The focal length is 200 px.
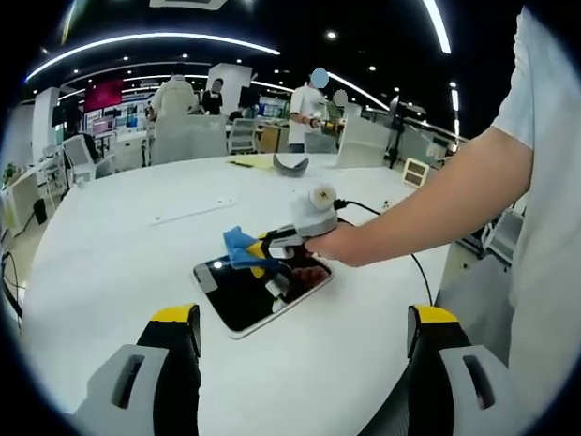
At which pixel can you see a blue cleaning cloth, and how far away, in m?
(239,247), 0.389 m

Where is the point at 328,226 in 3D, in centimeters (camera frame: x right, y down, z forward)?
(5.8, 1.3, 30.1)

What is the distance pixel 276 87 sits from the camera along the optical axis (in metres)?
5.095

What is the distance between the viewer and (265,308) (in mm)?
288

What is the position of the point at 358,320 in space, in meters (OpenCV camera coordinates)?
(0.113, 0.173, 0.291)

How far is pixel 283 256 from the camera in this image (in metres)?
0.340

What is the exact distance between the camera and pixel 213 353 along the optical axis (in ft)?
0.681

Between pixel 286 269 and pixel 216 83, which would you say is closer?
pixel 286 269

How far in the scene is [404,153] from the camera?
5.005 metres

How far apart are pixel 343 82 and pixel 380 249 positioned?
19.663ft

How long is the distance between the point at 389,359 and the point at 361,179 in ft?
3.429

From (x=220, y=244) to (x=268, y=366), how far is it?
27.7cm

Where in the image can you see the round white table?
(119, 263)

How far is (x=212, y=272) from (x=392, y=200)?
86.4cm

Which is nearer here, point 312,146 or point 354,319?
point 354,319

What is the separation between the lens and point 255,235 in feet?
1.528

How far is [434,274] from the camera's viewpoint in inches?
16.37

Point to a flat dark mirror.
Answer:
(255,293)

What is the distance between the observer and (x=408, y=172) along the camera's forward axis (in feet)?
4.176

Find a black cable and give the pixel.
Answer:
(359, 205)

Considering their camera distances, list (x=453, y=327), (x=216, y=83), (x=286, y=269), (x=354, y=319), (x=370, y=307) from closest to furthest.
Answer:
(x=453, y=327), (x=354, y=319), (x=370, y=307), (x=286, y=269), (x=216, y=83)
